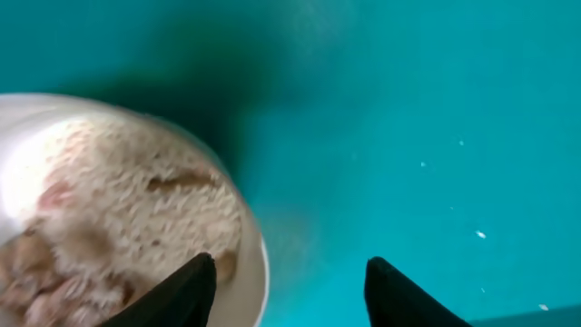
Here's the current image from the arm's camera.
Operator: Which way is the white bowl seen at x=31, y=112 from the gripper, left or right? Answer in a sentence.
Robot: Relative to the end effector, the white bowl falls on the left.
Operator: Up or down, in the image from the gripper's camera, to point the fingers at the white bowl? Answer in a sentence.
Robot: To point straight at the white bowl, the robot's hand shifts in its camera picture up.
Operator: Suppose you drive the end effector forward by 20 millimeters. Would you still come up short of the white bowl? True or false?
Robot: true
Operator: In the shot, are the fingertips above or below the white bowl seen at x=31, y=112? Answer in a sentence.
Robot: The fingertips appear below the white bowl seen at x=31, y=112 in the shot.
